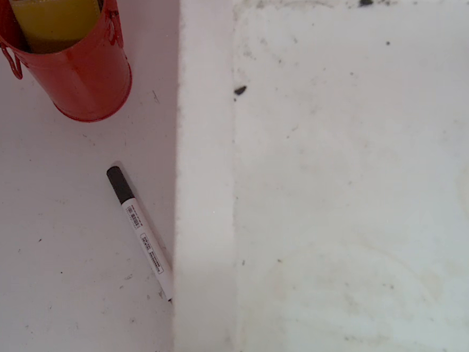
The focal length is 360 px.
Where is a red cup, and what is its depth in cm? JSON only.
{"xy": [82, 75], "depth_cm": 31.4}
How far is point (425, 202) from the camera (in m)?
0.120
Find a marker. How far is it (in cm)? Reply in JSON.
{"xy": [142, 228], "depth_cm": 35.2}
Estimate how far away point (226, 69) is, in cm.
10.0
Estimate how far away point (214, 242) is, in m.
0.089
